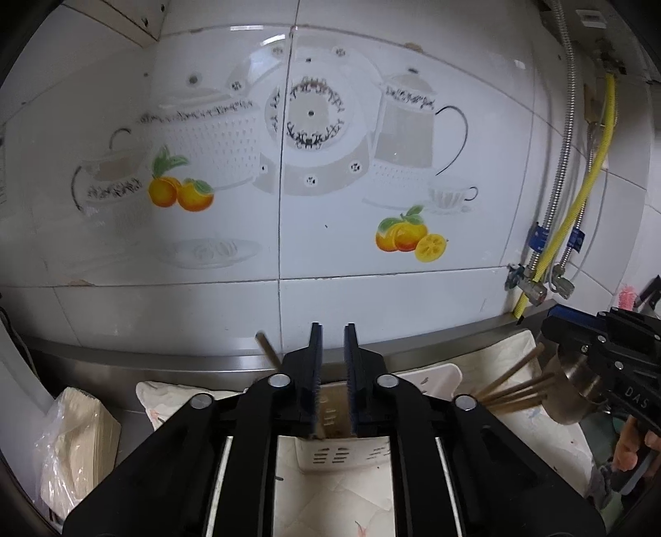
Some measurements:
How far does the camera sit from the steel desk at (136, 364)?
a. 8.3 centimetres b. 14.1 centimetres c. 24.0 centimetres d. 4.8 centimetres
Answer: c
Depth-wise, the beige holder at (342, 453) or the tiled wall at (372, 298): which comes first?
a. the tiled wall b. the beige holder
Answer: b
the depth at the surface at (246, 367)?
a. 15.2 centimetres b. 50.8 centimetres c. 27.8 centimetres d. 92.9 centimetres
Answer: c
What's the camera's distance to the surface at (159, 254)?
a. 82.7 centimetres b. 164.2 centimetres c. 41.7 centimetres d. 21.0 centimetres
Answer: d
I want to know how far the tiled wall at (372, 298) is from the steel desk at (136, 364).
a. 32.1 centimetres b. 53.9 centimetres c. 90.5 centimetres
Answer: a
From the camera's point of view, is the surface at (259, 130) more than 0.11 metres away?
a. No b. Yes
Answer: b
